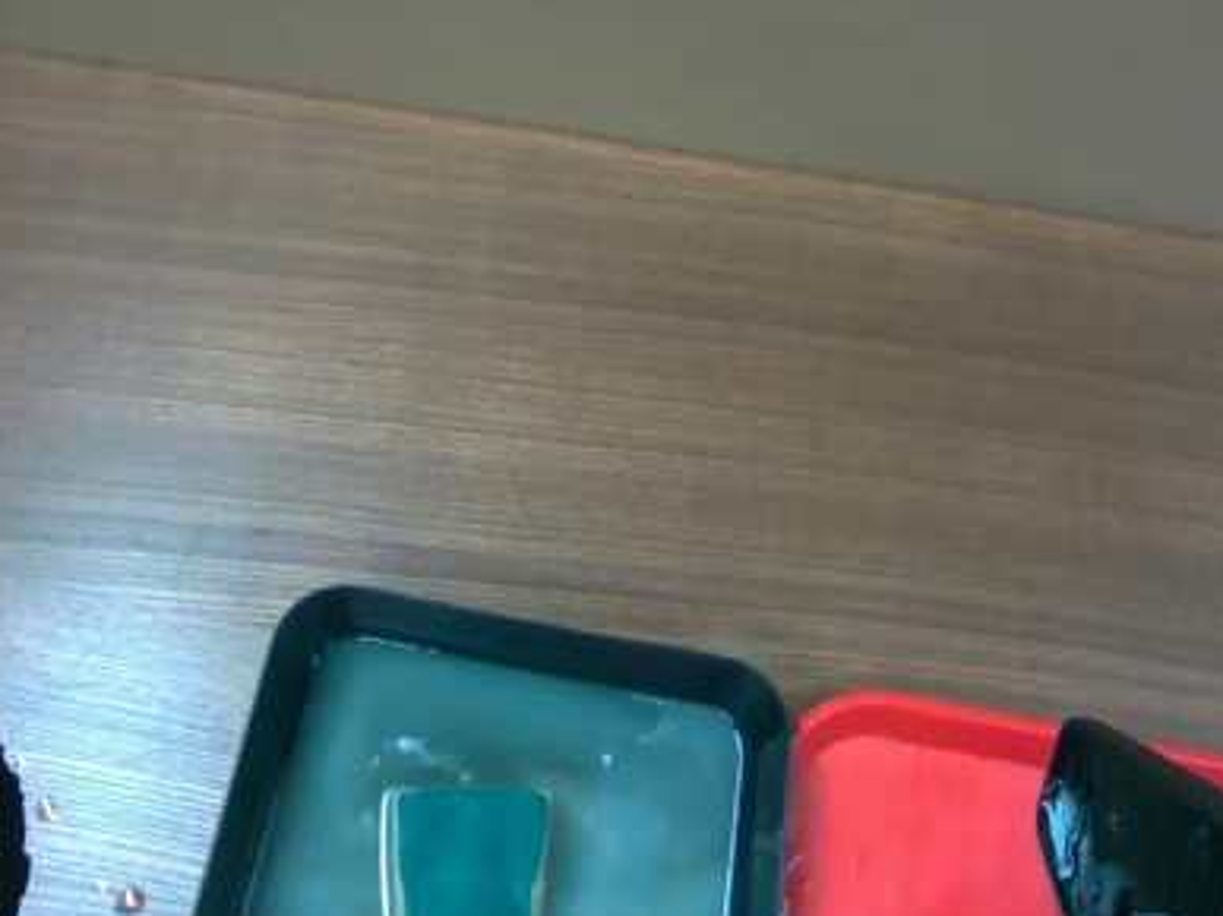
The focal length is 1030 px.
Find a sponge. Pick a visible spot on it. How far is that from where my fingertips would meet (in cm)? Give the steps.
Where the fingertips would meet: at (521, 779), depth ≈ 9.5 cm
Sponge: at (478, 873), depth ≈ 34.3 cm
Forward = object depth - fingertip depth = 34.3 - 9.5 = 24.8 cm
Right of the fingertips ≈ -1.7 cm
Down from the fingertips ≈ 12.0 cm
Distance = sqrt(forward^2 + right^2 + down^2) = sqrt(24.8^2 + (-1.7)^2 + 12.0^2) = 27.6 cm
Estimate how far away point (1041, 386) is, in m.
0.477
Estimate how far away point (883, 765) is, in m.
0.392
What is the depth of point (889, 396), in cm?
47.2
